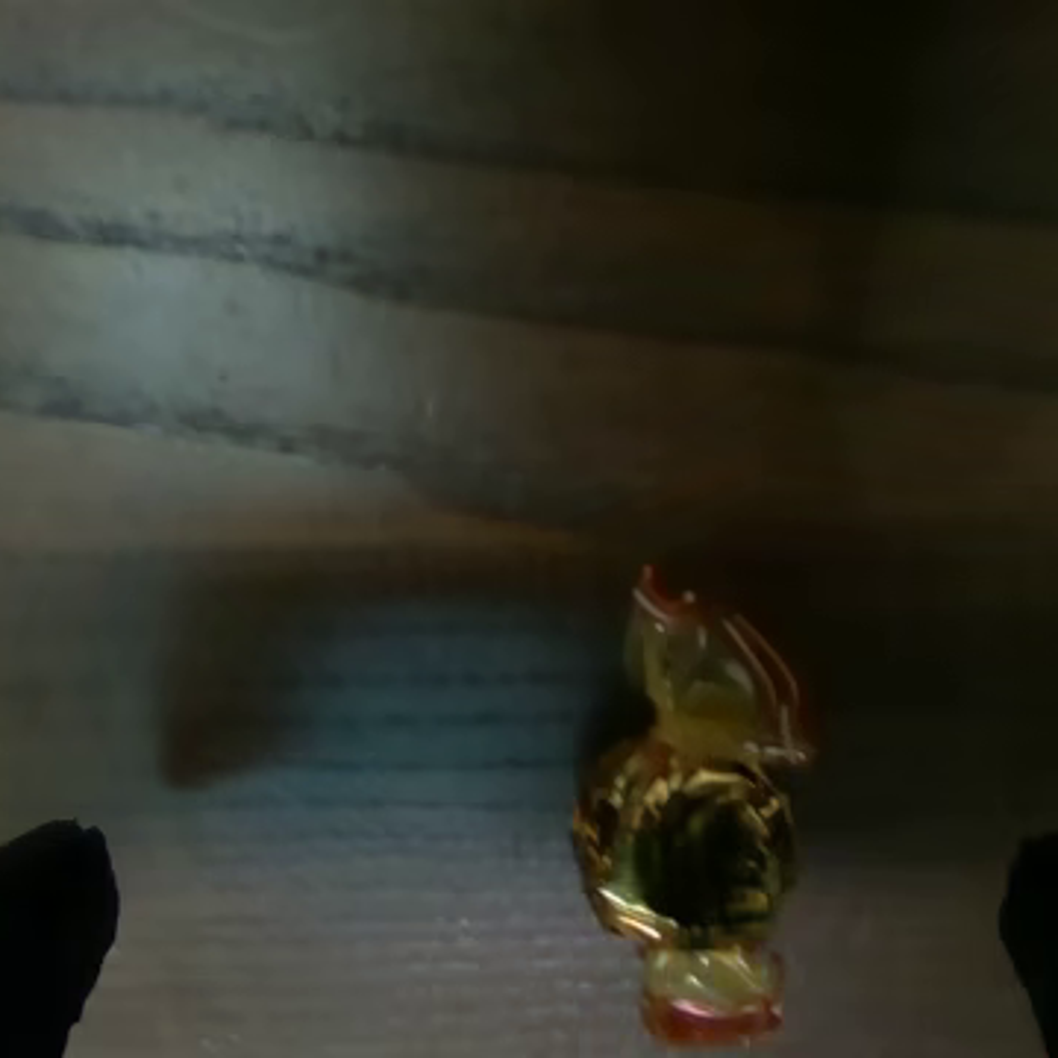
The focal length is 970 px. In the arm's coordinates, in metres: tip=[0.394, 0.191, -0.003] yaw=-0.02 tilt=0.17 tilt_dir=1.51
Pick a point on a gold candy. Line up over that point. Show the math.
Gold candy: pixel (680, 821)
Where the gripper would land: (570, 831)
Gap right in the picture ≈ 0.011 m
Gap up in the picture ≈ 0.004 m
Picture right, in the arm's axes = (cos(yaw), sin(yaw)) = (cos(-0.02), sin(-0.02)) = (1.000, -0.020)
Picture up, in the arm's axes = (-sin(yaw), cos(yaw)) = (0.020, 1.000)
Move = gap right × picture right + gap up × picture up = 0.011 × (1.000, -0.020) + 0.004 × (0.020, 1.000) = (0.011, 0.004) m
Target = tip + move = (0.394, 0.191) + (0.011, 0.004) = (0.405, 0.195) m
Length of the move = √(0.011² + 0.004²) = 0.012 m
Lined up already (within 0.02 m)? 0.012 < 0.02, so yes
